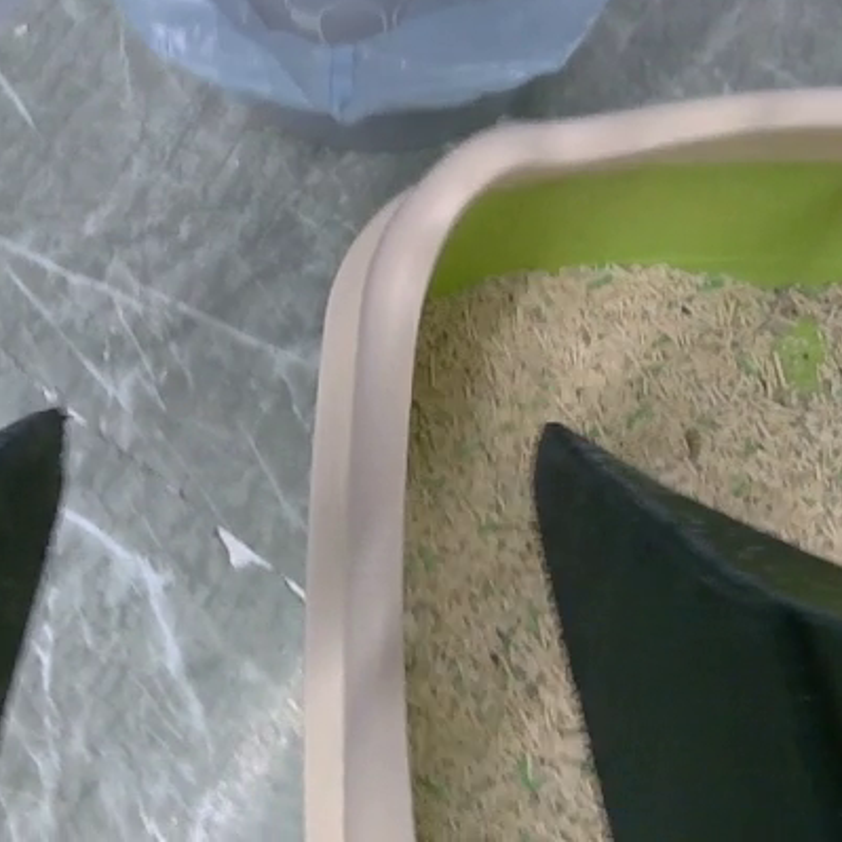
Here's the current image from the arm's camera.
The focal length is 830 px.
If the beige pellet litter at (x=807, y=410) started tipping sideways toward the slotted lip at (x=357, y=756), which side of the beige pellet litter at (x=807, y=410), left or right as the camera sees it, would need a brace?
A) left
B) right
A) left
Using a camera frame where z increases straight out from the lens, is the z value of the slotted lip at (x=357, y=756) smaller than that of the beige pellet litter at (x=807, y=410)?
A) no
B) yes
B) yes
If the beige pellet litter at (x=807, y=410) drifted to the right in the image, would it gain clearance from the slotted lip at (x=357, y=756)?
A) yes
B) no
A) yes
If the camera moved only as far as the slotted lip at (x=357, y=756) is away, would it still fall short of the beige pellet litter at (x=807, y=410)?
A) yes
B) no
A) yes
